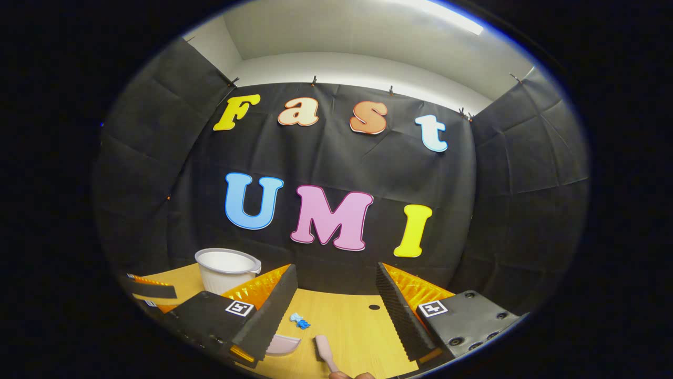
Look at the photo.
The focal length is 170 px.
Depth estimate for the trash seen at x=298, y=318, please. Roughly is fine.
45 cm
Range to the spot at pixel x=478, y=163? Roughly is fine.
71 cm
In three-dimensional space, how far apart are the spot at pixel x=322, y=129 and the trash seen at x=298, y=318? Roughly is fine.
94 cm
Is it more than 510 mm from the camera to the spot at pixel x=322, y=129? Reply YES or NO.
YES
